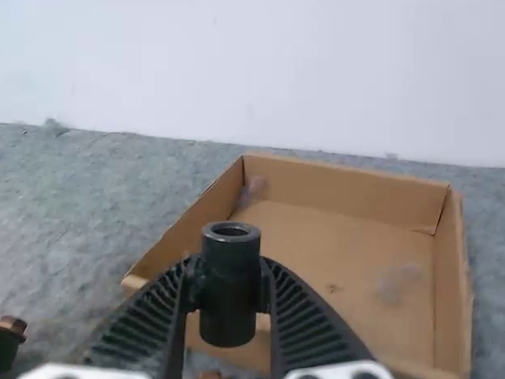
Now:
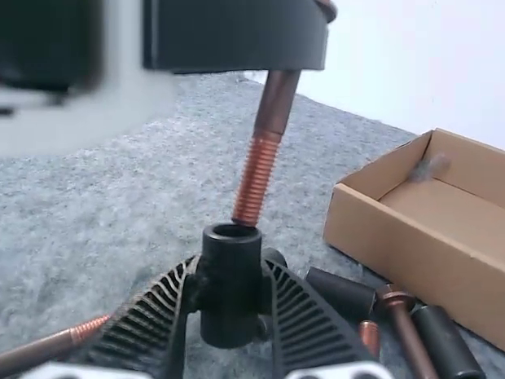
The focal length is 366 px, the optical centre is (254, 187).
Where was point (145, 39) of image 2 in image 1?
moved
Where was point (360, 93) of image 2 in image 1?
[184, 119]
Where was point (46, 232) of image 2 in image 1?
out of view
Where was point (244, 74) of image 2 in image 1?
[63, 123]
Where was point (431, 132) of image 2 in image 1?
[241, 158]
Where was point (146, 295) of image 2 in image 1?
on the gripper
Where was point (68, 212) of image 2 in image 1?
out of view
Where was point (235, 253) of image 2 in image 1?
moved
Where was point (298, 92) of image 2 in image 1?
[124, 131]
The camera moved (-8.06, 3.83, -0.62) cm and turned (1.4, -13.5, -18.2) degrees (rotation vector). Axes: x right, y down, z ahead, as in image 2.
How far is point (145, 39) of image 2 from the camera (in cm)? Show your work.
Match in image 1: it moved, so can't triangulate
Estimated depth ≈ 5.8 cm
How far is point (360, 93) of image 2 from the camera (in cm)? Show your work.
Match in image 1: (184, 119)
Lens distortion: small
Without the rotation = (184, 119) rotated by (-1.4, 13.5, 18.2) degrees = (293, 124)
Disparity in x = 293 - 360 = -67 px
Pixels from centre = 293 - 254 = 39 px
Depth = (focal length · move right - pixels from centre · move ahead) / disparity = (366 · (-8.06) - 39 · (-0.62)) / (-67) = (-2949.96 - (-24.18)) / (-67) = -2925.78 / (-67) = 43.7 cm
